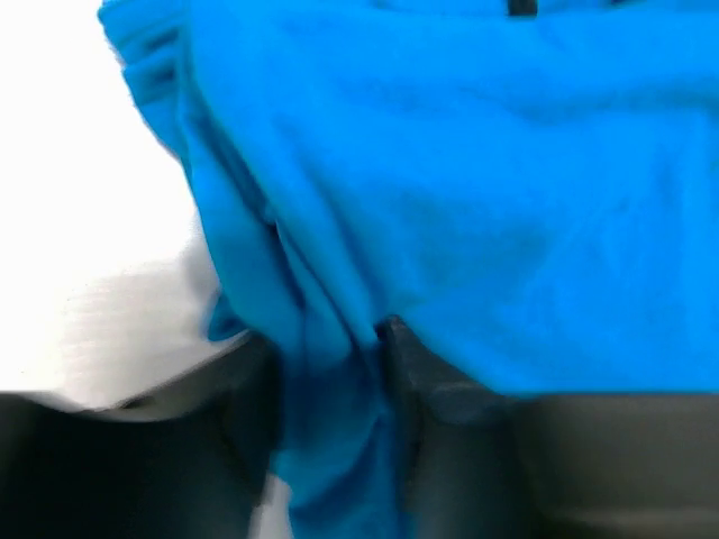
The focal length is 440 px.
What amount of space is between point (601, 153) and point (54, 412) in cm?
17.7

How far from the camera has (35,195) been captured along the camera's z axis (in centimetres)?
12.0

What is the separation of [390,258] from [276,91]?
6.0 centimetres

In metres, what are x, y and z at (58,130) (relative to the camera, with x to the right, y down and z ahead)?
(-0.080, -0.039, 0.120)

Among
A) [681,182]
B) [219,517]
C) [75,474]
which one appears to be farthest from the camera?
[681,182]

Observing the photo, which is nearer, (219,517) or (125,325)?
(219,517)

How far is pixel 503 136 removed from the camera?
0.15 m

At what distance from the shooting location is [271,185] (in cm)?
12.5

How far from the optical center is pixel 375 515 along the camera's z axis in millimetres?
134

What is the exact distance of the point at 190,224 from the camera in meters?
0.14

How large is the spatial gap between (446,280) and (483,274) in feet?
0.04

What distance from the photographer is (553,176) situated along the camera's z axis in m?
0.15

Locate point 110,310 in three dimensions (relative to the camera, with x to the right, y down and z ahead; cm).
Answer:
(-7.2, 1.1, 13.1)

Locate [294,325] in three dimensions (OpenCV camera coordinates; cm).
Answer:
(-1.7, 1.5, 13.0)

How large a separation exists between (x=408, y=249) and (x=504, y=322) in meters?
0.04

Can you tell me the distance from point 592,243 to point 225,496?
145mm

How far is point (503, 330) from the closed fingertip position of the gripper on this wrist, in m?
0.06

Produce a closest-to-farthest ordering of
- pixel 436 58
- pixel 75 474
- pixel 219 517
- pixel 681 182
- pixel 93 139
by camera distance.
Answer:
pixel 75 474 < pixel 219 517 < pixel 93 139 < pixel 436 58 < pixel 681 182

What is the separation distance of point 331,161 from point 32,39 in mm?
85

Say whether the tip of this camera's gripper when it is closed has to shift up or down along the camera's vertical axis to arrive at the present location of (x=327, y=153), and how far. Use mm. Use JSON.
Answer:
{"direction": "up", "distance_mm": 53}

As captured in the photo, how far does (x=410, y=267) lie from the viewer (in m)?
0.14

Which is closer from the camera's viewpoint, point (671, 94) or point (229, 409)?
point (229, 409)

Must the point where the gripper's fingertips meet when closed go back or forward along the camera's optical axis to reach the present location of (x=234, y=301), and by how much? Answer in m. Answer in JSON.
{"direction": "back", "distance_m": 0.022}

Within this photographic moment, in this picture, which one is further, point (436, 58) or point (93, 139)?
point (436, 58)

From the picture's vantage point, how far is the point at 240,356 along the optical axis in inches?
4.01

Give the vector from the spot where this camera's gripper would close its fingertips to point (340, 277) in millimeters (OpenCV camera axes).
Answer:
(2, -16, -18)

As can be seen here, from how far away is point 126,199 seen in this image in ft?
0.42
